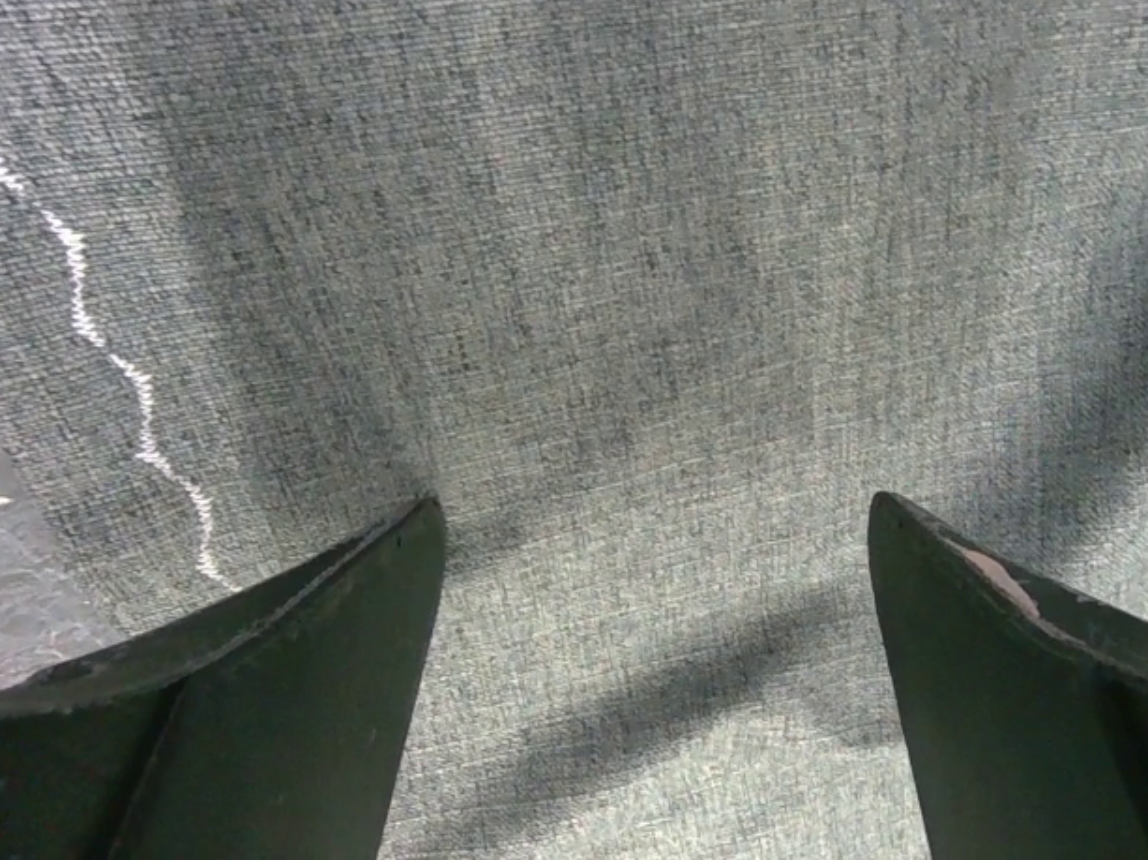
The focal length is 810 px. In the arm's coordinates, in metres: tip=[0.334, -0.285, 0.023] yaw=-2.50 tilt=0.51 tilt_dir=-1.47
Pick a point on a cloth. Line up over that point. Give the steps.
Cloth: at (633, 252)
Going straight down, the gripper lands at: (633, 482)
Offset right in the picture: about 0.001 m
Offset up in the picture: about 0.047 m
Picture right, in the arm's axes = (cos(yaw), sin(yaw)) = (cos(-2.50), sin(-2.50)) = (-0.801, -0.598)
Picture up, in the arm's axes = (-sin(yaw), cos(yaw)) = (0.598, -0.801)
Move = offset right * picture right + offset up * picture up = 0.001 * (-0.801, -0.598) + 0.047 * (0.598, -0.801) = (0.027, -0.038) m
New position = tip + move = (0.334, -0.285) + (0.027, -0.038) = (0.361, -0.323) m
Length of the move = sqrt(0.027^2 + (-0.038)^2) = 0.047 m
Lined up before moving (within 0.02 m)? 0.047 >= 0.02, so no
